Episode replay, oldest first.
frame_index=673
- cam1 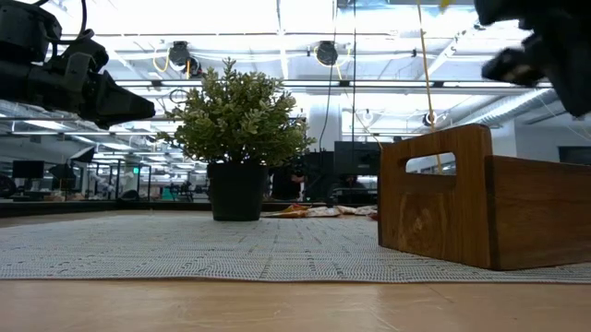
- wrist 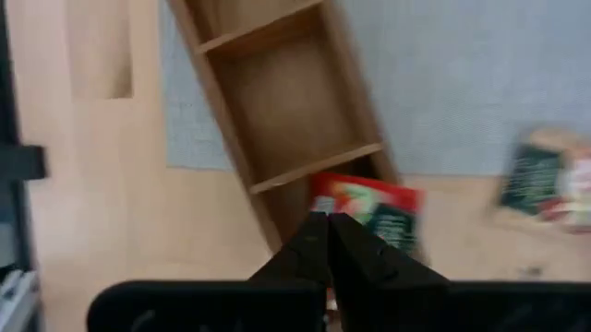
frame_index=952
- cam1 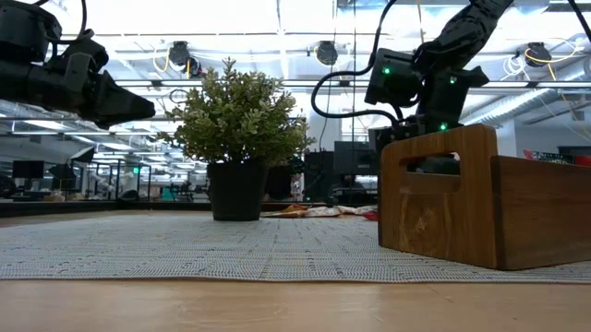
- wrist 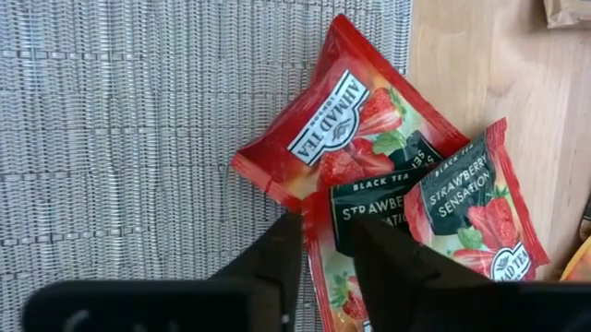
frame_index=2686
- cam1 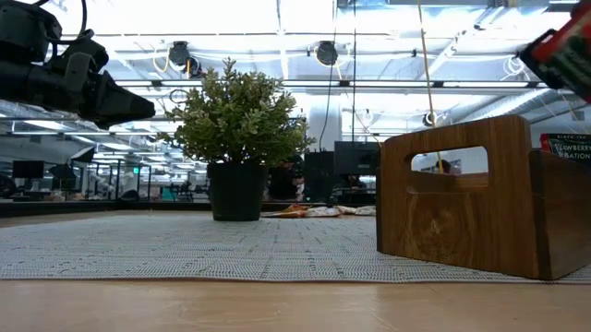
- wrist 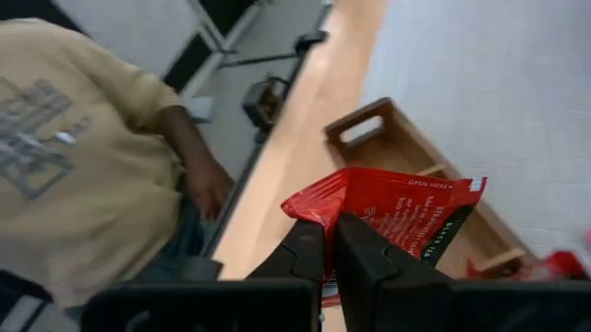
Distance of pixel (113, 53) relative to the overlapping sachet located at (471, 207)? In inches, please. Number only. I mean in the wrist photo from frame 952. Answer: 5.1
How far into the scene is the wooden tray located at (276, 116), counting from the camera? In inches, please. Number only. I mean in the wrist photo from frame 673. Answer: 7.9
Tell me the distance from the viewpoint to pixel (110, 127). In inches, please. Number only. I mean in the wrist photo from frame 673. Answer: 8.5
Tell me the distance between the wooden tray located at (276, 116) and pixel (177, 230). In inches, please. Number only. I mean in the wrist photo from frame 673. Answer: 4.5
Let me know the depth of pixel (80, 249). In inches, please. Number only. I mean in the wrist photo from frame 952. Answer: 3.7
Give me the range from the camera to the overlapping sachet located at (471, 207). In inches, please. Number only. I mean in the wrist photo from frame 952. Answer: 4.3
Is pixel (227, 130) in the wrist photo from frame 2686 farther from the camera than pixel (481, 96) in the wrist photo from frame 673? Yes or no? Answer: yes
